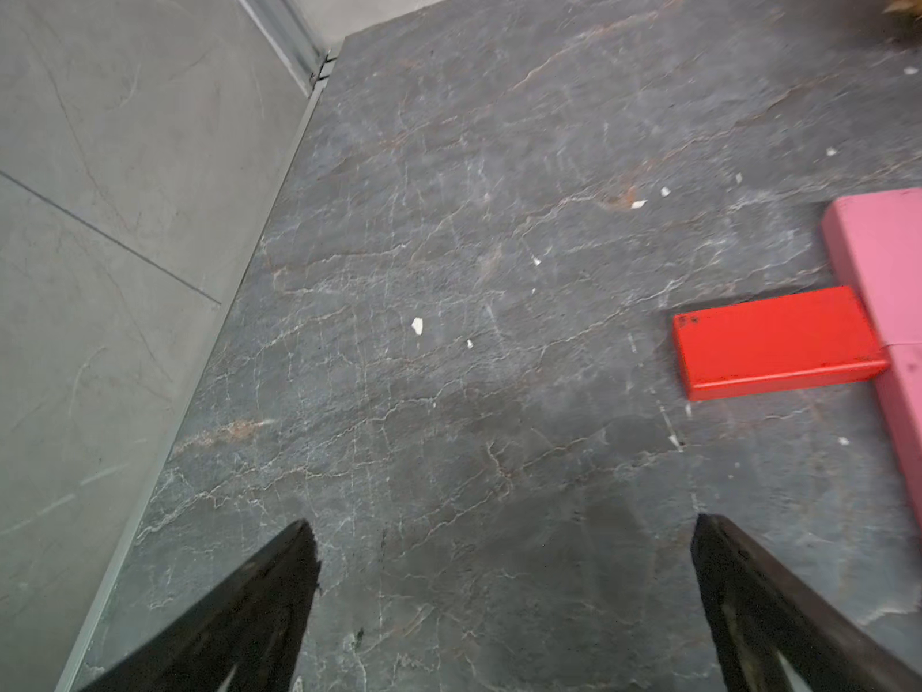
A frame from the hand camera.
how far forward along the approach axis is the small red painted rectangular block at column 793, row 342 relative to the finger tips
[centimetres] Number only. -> 5.8
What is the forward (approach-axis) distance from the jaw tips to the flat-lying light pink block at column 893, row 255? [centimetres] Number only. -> 7.4
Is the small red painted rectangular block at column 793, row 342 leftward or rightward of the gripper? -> right
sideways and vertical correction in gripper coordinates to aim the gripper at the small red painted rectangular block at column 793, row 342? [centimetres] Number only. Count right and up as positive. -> (10.2, 2.3)
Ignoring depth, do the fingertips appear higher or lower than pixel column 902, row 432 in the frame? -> lower
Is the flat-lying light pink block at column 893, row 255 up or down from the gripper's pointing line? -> up
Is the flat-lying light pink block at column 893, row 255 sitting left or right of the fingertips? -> right
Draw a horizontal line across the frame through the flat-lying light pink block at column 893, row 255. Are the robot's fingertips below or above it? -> below
